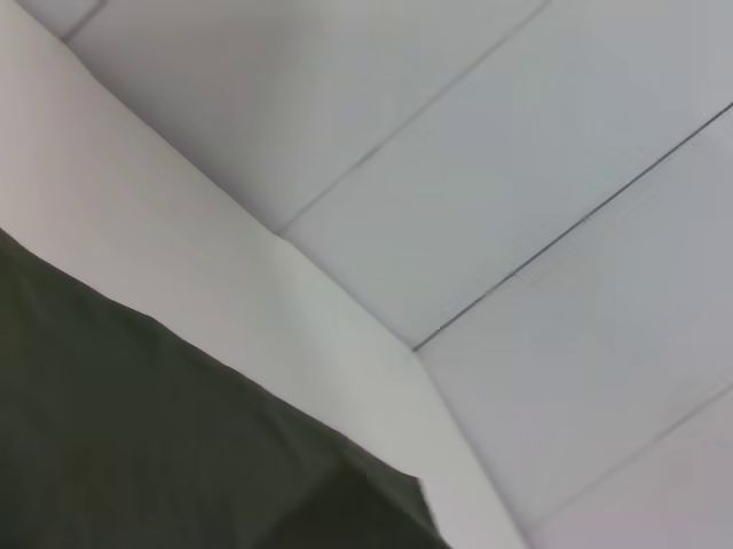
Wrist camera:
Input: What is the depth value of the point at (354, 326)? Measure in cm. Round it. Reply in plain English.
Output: From the viewpoint of this photo, the point at (354, 326) is 100 centimeters away.
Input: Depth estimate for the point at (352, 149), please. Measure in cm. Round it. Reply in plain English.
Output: The camera sees the point at (352, 149) at a depth of 97 centimeters.
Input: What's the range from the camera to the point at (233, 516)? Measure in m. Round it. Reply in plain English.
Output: The point at (233, 516) lies at roughly 0.43 meters from the camera.
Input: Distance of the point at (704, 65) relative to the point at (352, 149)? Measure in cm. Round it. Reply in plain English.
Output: In the real scene, the point at (352, 149) and the point at (704, 65) are separated by 55 centimeters, point to point.
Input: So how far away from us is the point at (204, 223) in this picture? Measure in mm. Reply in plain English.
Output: The distance from the camera to the point at (204, 223) is 772 millimeters.
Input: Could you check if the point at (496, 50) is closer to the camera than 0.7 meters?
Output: no
